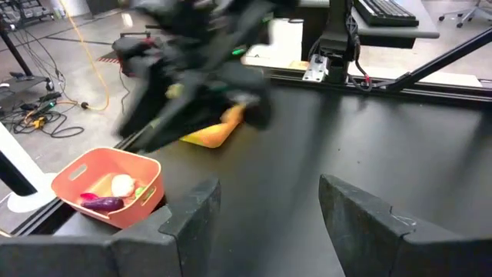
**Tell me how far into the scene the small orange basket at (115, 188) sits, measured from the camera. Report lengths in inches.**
It's about 15.8 inches away.

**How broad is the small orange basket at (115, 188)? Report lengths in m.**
About 0.113 meters across.

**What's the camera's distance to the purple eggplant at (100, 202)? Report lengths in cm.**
Around 36.2 centimeters.

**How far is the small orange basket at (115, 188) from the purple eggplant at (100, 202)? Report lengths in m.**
Around 0.041 meters.

